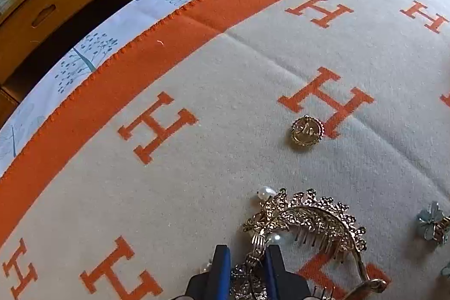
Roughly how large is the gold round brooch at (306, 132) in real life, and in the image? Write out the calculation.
Actual size ≈ 1.9 cm
Edge pixels: (295, 120), (317, 143)
Apparent size = √((317 − 295)² + (143 − 120)²) = 32 px
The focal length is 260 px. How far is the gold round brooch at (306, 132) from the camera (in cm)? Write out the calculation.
Depth = focal length × actual size / apparent size = 260 × 1.9 / 32 = 15.4 cm
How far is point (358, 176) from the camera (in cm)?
13.6
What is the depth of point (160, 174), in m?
0.157
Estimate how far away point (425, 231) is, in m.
0.113
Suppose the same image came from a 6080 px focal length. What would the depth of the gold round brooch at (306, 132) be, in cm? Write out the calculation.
Depth = focal length × actual size / apparent size = 6080 × 1.9 / 32 = 361.0 cm
